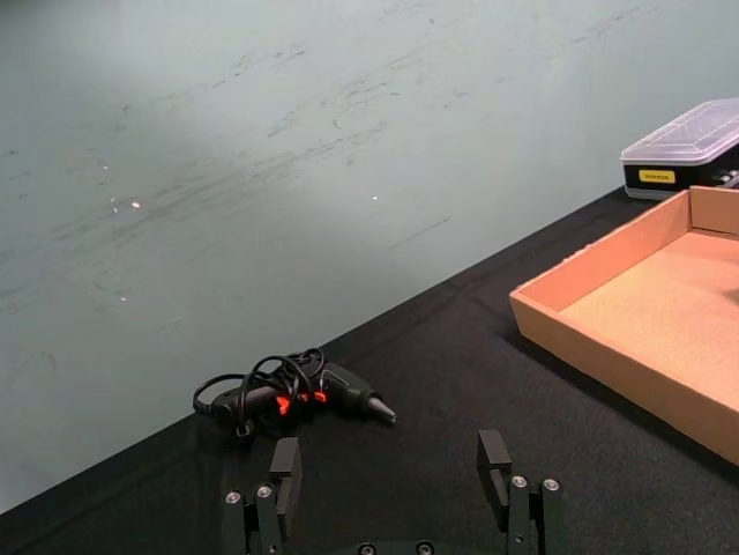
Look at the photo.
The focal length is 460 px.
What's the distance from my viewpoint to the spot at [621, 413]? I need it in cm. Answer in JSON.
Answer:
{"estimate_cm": 26.5}
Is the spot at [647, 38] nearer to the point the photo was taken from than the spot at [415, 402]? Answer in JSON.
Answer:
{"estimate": false}
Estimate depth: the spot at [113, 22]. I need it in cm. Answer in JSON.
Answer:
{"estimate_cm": 55.3}
